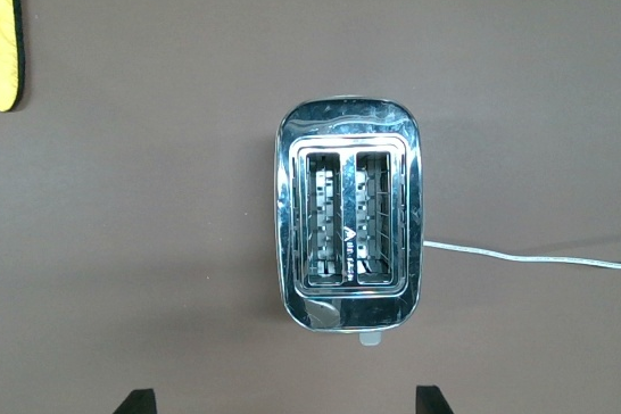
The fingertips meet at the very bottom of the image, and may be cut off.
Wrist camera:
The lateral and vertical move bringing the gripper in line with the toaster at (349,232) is five centimetres right and three centimetres up.
